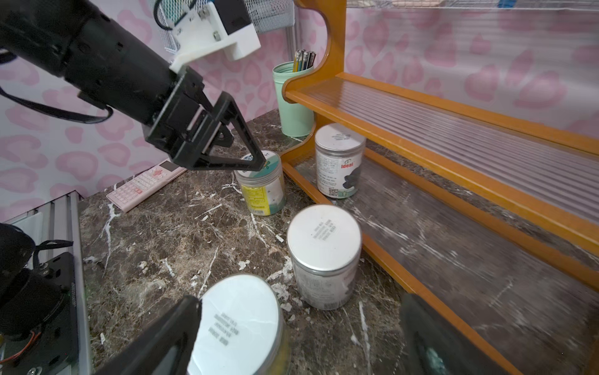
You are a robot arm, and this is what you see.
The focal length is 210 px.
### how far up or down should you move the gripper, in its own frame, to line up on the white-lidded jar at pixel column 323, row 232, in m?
It's 0.061 m down in the gripper's frame.

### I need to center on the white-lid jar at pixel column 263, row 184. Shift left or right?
left

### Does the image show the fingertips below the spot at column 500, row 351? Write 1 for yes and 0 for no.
0.

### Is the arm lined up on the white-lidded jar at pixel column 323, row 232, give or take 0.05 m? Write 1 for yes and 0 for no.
0

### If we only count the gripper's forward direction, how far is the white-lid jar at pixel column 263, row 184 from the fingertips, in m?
0.253 m ahead.

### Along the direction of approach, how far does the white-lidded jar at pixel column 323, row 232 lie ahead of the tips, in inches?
Around 5.2 in to go.

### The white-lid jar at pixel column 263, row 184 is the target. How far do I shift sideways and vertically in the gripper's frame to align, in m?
Move 0.060 m left and 0.063 m down.

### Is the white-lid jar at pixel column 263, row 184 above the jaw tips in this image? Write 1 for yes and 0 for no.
1.

